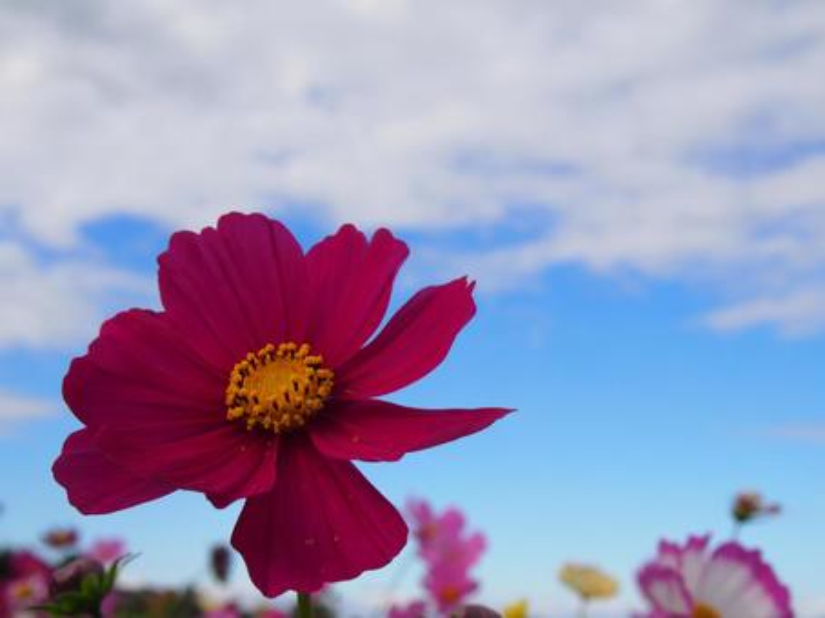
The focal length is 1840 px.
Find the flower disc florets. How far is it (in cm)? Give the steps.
Position in the image: (278, 388)
Edge pixels: (226, 402), (331, 371)
Span in pixels = √((331 − 226)² + (402 − 371)²) = 109 px
True span ≈ 1.8 cm
Distance from the camera = focal length × true span ÷ span in pixels = 1840 × 1.8 ÷ 109 = 30.4 cm
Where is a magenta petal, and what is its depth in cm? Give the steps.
Position in the image: (393, 429)
Edge pixels: (311, 435), (507, 411)
Span in pixels = √((507 − 311)² + (435 − 411)²) = 197 px
True span ≈ 3.1 cm
Distance from the camera = focal length × true span ÷ span in pixels = 1840 × 3.1 ÷ 197 = 29.0 cm
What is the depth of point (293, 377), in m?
0.302
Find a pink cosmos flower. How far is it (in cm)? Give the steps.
Position in the image: (266, 395)
Edge pixels: (66, 442), (469, 318)
Span in pixels = √((469 − 66)² + (442 − 318)²) = 422 px
True span ≈ 6.9 cm
Distance from the camera = focal length × true span ÷ span in pixels = 1840 × 6.9 ÷ 422 = 30.1 cm
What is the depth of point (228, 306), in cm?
31.4
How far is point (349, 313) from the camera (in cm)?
31.1
